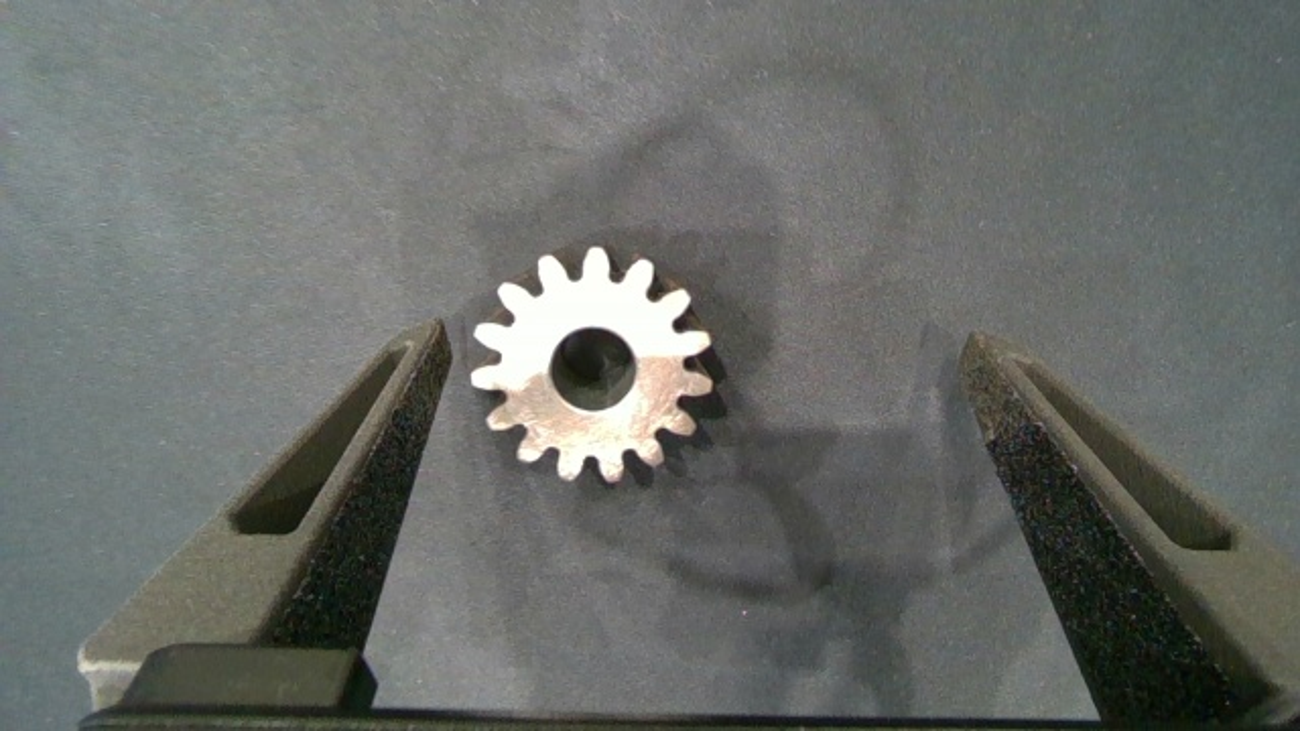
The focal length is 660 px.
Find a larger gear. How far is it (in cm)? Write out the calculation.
Pixel: (598, 311)
Endpoints: (549, 257), (626, 451)
Apparent size = sqrt((626 - 549)^2 + (451 - 257)^2) = 209 px
Physical size ≈ 3.8 cm
Depth = focal length * physical size / apparent size = 660 * 3.8 / 209 = 12.0 cm
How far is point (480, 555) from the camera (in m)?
0.151
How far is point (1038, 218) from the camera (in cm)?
14.2
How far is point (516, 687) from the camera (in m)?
0.158
